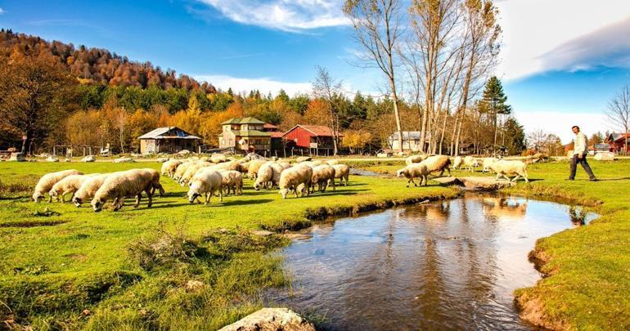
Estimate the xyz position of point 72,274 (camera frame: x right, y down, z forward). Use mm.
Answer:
(-4741, 2126, 7484)

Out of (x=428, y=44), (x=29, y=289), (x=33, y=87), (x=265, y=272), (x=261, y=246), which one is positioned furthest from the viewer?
(x=33, y=87)

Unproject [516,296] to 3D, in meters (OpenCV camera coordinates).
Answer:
(4.08, 2.65, 7.75)

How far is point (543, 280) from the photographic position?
810 cm

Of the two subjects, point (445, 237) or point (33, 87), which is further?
point (33, 87)

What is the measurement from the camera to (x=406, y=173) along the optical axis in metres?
24.1

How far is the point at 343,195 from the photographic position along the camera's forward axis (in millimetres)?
19672

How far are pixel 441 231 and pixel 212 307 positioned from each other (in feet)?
29.0

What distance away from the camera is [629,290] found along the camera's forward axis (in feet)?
22.8

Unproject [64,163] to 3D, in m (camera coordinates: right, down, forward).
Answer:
(-23.06, -0.15, 35.22)

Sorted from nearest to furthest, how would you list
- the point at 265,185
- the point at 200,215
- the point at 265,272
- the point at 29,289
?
the point at 29,289 → the point at 265,272 → the point at 200,215 → the point at 265,185

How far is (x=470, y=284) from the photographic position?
8.42 m

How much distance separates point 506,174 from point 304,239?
67.7 ft

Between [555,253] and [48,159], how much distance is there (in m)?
50.5

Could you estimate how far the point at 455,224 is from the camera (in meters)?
14.5

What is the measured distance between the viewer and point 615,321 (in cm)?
610

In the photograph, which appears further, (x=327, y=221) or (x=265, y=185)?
(x=265, y=185)

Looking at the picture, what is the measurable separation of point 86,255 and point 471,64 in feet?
123

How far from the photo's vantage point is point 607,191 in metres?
19.2

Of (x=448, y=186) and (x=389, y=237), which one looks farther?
(x=448, y=186)

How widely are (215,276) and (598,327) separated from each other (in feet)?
23.4

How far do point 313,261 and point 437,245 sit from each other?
13.1ft

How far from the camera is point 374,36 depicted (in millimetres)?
34562
